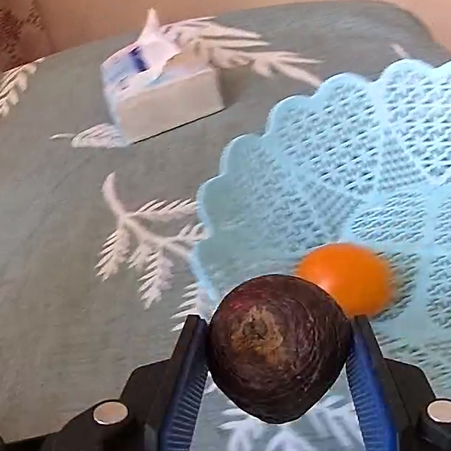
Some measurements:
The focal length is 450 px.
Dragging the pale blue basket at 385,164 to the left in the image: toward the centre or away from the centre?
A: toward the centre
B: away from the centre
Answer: A
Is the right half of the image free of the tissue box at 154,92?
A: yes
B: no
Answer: A
